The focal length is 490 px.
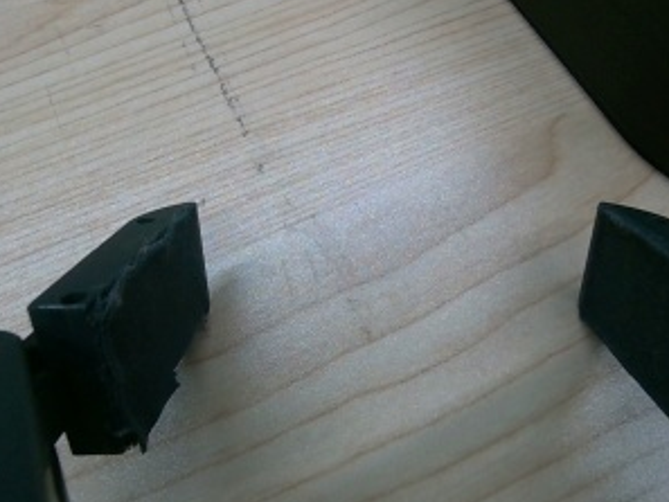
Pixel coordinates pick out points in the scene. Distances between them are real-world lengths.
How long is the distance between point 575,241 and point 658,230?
0.097ft

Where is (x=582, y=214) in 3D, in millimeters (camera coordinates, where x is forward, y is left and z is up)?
(109, -57, 8)

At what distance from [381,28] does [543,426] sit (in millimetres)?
107

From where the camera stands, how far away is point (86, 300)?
0.062 meters

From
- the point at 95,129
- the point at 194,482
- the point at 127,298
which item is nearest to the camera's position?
the point at 127,298

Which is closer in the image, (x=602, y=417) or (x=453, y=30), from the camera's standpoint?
(x=602, y=417)

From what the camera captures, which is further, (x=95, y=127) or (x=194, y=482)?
(x=95, y=127)

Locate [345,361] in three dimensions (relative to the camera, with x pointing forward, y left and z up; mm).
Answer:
(98, -2, -22)

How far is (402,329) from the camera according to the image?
0.328 feet

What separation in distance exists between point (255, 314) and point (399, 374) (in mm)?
32

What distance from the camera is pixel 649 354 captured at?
2.97 inches

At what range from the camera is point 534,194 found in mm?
111

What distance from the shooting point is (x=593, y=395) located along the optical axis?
3.67 inches

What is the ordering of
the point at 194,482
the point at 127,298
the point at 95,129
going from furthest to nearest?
the point at 95,129 → the point at 194,482 → the point at 127,298

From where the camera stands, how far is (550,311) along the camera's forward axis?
100 millimetres

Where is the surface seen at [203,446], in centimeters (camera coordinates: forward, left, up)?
(9.3, 2.4, -3.6)

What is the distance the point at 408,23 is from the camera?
133mm

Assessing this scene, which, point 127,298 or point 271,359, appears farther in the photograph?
point 271,359

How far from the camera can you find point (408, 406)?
3.70 inches

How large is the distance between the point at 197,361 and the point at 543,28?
0.120 metres

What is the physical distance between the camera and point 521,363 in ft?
0.316

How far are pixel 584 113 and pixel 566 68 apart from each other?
0.015m

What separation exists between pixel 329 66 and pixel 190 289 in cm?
7.3
